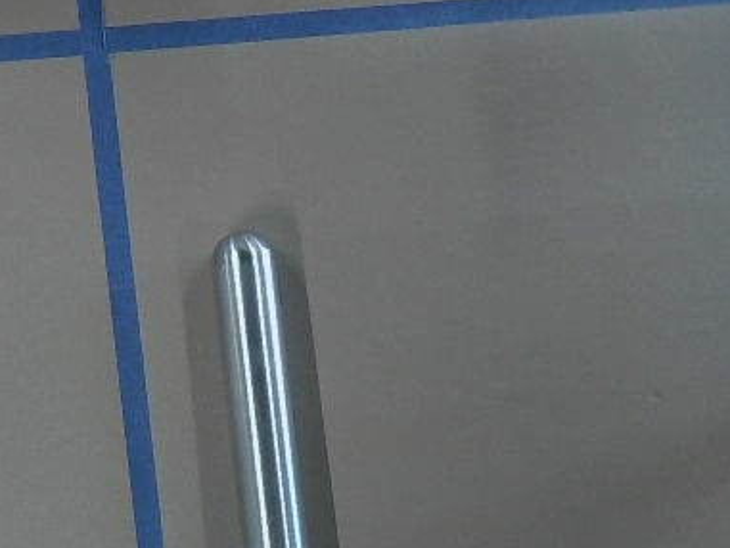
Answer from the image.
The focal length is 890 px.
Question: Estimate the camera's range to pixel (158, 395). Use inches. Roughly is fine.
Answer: about 13in

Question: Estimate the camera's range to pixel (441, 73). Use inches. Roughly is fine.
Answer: about 14in

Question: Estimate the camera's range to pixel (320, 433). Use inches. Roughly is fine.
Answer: about 13in

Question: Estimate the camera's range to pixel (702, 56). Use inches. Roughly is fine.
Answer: about 15in

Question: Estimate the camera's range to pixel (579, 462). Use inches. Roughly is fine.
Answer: about 14in

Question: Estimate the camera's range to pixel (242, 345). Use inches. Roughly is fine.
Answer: about 13in

